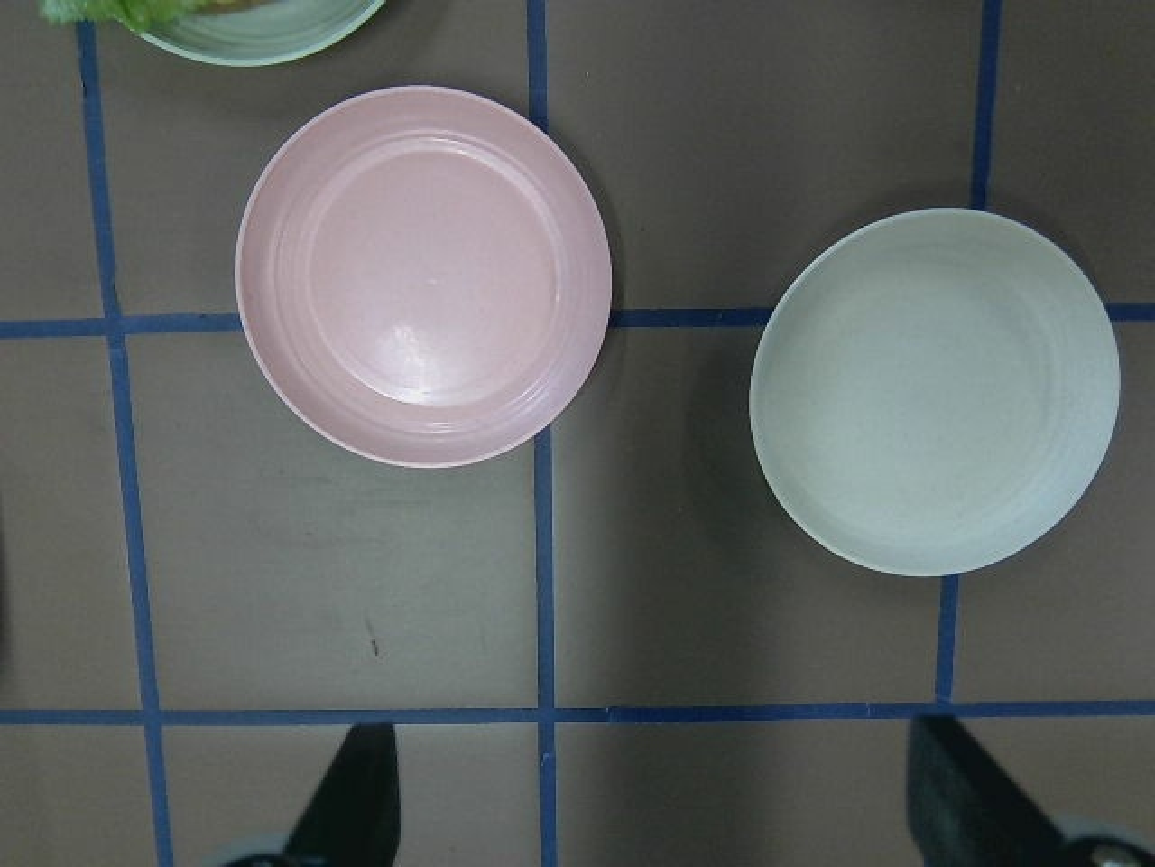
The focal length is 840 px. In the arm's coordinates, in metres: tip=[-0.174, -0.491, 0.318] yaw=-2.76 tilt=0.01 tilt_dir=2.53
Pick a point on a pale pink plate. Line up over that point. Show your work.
Pale pink plate: at (423, 251)
Where the gripper would land: (604, 466)
Error right in the image ≈ -0.099 m
Error up in the image ≈ 0.125 m
Image right, in the arm's axes = (cos(yaw), sin(yaw)) = (cos(-2.76), sin(-2.76)) = (-0.928, -0.372)
Image up, in the arm's axes = (-sin(yaw), cos(yaw)) = (0.372, -0.928)
Move = error right * image right + error up * image up = -0.099 * (-0.928, -0.372) + 0.125 * (0.372, -0.928) = (0.138, -0.079) m
New position = tip + move = (-0.174, -0.491) + (0.138, -0.079) = (-0.036, -0.570) m
Length of the move = sqrt(0.138^2 + (-0.079)^2) = 0.159 m
Lined up before moving (within 0.02 m)? 0.159 >= 0.02, so no
